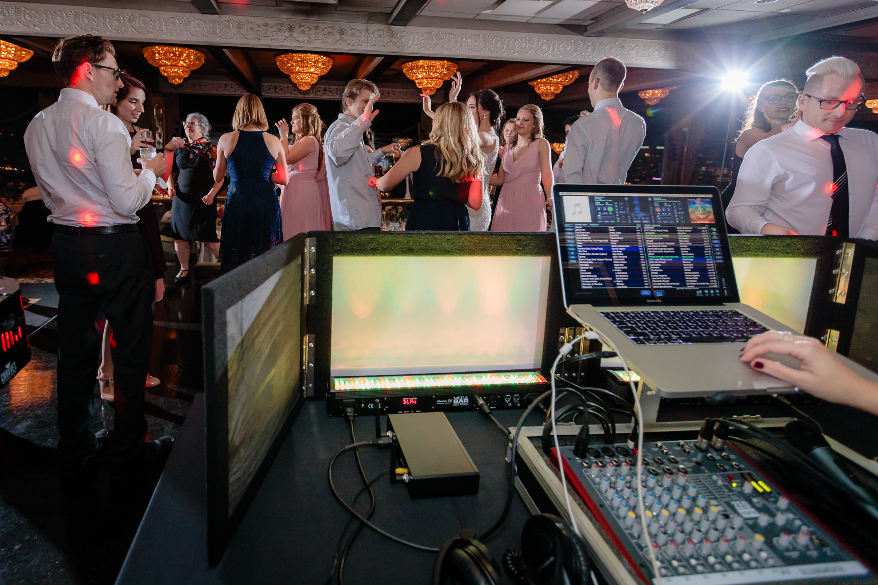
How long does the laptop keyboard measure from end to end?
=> It measures roughly 23.8 cm.
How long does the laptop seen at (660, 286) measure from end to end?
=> It measures roughly 43.1 cm.
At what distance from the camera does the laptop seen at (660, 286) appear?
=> Close to 90.8 cm.
